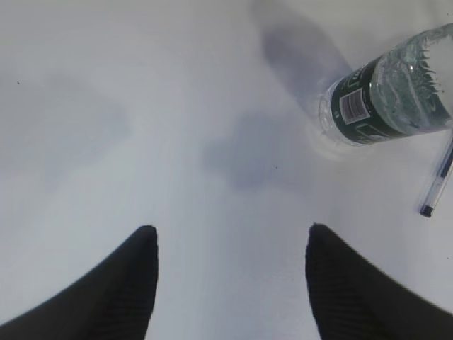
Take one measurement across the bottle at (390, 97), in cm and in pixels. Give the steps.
True size ≈ 5.2 cm
Edges: (383, 55), (398, 137)
Size in the image = sqrt((398 - 383)^2 + (137 - 55)^2) = 83 px
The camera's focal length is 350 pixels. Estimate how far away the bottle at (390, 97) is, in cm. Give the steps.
Depth = focal length * true size / size in the image = 350 * 5.2 / 83 = 21.9 cm
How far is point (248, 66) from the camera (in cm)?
28.7
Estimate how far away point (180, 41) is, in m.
0.277
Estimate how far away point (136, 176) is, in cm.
26.4
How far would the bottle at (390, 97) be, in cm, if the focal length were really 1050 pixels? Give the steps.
Depth = focal length * true size / size in the image = 1050 * 5.2 / 83 = 65.8 cm
